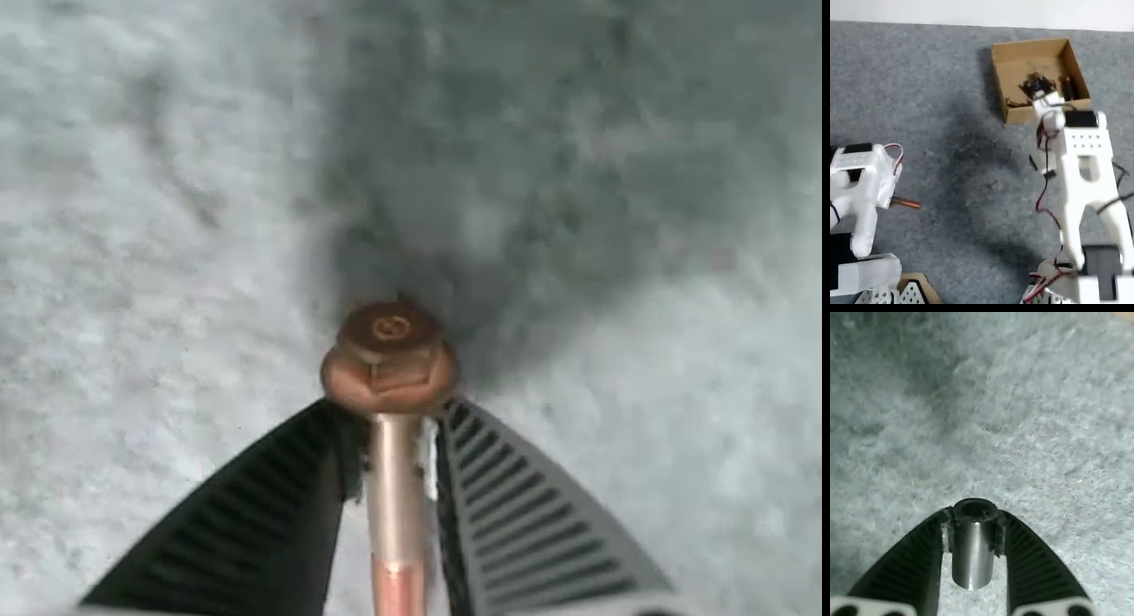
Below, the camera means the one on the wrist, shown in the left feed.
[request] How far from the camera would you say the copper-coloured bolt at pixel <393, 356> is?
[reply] approx. 4.1 inches
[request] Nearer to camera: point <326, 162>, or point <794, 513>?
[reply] point <326, 162>
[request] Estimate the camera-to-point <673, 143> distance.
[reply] approx. 4.1 inches
